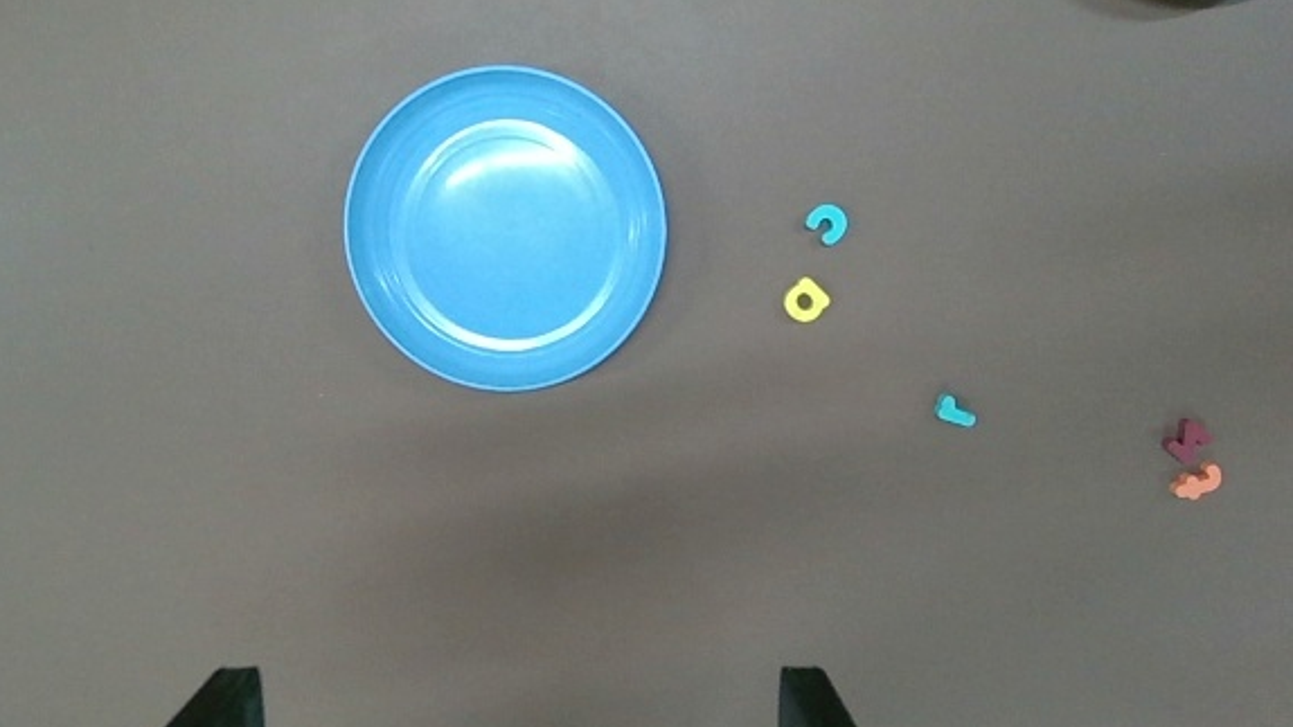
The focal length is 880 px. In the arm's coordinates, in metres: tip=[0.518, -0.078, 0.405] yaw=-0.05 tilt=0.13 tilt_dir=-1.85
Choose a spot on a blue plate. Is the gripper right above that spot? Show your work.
Blue plate: pixel (505, 194)
Where the gripper would land: (581, 321)
Gap right in the image ≈ -0.046 m
Gap up in the image ≈ 0.080 m
Image right, in the arm's axes = (cos(yaw), sin(yaw)) = (cos(-0.05), sin(-0.05)) = (0.999, -0.050)
Image up, in the arm's axes = (-sin(yaw), cos(yaw)) = (0.050, 0.999)
Move = gap right × image right + gap up × image up = -0.046 × (0.999, -0.050) + 0.080 × (0.050, 0.999) = (-0.042, 0.082) m
New position = tip + move = (0.518, -0.078) + (-0.042, 0.082) = (0.476, 0.004) m
Length of the move = √((-0.042)² + 0.082²) = 0.092 m
Lined up (within 0.02 m)? 0.092 ≥ 0.02, so no
